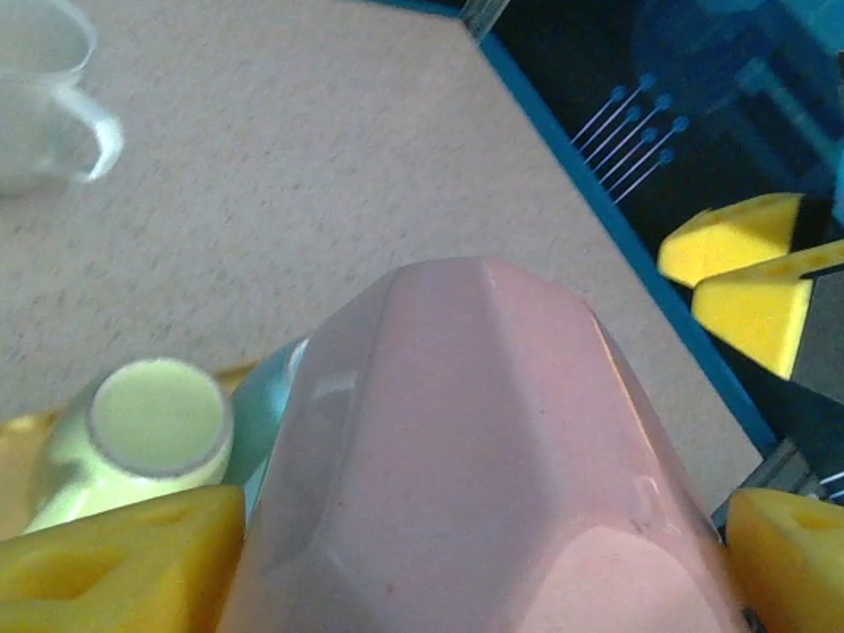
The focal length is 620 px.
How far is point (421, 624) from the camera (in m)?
0.066
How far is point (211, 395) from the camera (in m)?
0.276
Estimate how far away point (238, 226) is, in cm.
46.9
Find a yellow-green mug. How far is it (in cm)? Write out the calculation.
Position in the image: (146, 432)
Edges: (39, 458), (229, 408)
Size in pixels = √((229 - 39)² + (458 - 408)²) = 196 px
Actual size ≈ 8.2 cm
Depth = focal length · actual size / size in pixels = 620 · 8.2 / 196 = 25.9 cm
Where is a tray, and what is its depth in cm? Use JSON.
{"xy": [5, 448], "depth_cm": 30.8}
